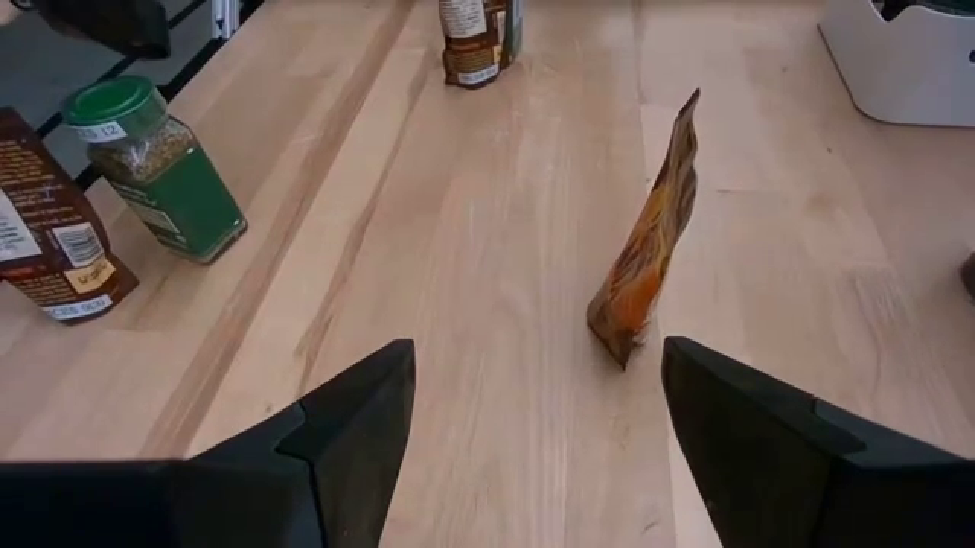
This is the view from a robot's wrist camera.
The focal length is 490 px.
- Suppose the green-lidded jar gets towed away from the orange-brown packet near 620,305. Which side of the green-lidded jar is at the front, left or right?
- Left.
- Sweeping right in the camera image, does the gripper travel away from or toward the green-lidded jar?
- Away from.
